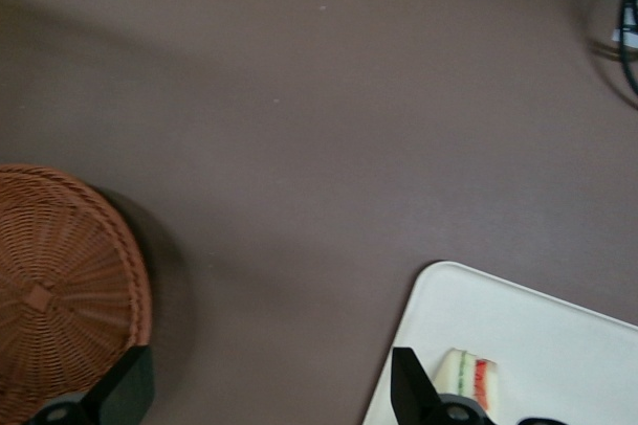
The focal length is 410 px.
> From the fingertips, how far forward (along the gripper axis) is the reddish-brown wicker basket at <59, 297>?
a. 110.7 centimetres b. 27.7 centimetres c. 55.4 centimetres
b. 27.7 centimetres
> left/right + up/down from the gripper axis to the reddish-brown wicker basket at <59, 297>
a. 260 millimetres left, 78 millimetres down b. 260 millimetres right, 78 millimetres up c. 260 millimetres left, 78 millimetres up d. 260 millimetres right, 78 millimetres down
a. 260 millimetres left, 78 millimetres down
